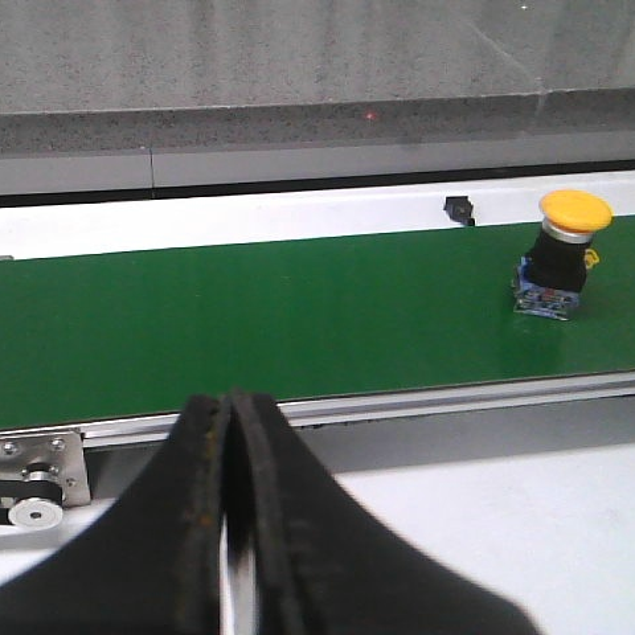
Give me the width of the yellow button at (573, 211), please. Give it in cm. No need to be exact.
The width of the yellow button at (573, 211) is 4 cm.
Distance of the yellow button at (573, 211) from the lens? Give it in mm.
The camera sees the yellow button at (573, 211) at a depth of 384 mm.
